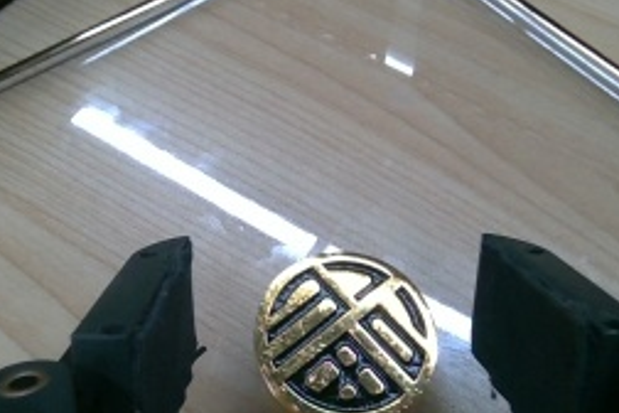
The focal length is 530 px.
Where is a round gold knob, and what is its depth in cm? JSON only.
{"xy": [345, 338], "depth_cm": 11.8}
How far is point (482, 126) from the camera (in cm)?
15.7
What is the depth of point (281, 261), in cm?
13.4
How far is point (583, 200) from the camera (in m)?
0.146
